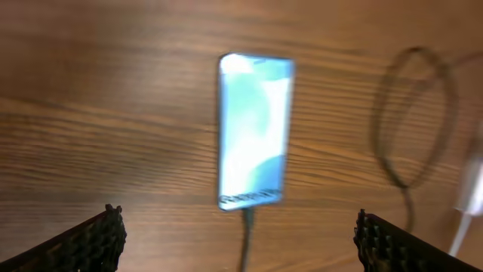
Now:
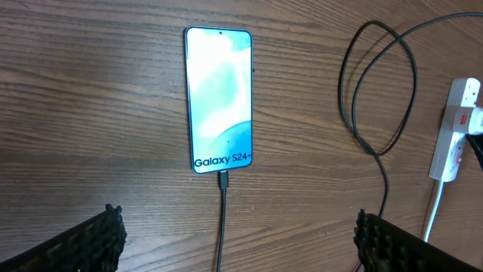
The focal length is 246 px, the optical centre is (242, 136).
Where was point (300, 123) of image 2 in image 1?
[332, 155]
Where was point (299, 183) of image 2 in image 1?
[325, 217]
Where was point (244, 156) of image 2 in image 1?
[272, 192]
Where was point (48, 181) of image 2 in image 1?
[66, 220]
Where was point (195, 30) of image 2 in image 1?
[232, 58]
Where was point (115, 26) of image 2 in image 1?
[147, 52]
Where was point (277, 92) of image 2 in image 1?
[312, 123]
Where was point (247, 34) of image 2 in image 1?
[288, 63]
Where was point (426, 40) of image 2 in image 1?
[468, 67]
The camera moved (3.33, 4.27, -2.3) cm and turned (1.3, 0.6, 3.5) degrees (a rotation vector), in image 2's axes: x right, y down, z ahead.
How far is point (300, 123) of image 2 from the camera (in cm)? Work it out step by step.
Match in image 1: (332, 155)
Lens distortion: small
Without the rotation = (332, 155) rotated by (-1.3, -0.6, -3.5) degrees = (330, 155)
Parallax in y = 155 − 123 = 32 px
Pixels from centre = 155 − 136 = 19 px
Depth = (focal length × move down − pixels from centre × move ahead) ÷ parallax = (246 × 4.27 − 19 × (-2.3)) ÷ 32 = (1050.42 − (-43.7)) ÷ 32 = 1094.12 ÷ 32 = 34.2 cm
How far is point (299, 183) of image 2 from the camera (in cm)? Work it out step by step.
Match in image 1: (325, 217)
Lens distortion: small
Without the rotation = (325, 217) rotated by (-1.3, -0.6, -3.5) degrees = (328, 218)
Parallax in y = 218 − 183 = 35 px
Pixels from centre = 218 − 136 = 82 px
Depth = (focal length × move down − pixels from centre × move ahead) ÷ parallax = (246 × 4.27 − 82 × (-2.3)) ÷ 35 = (1050.42 − (-188.6)) ÷ 35 = 1239.02 ÷ 35 = 35.4 cm
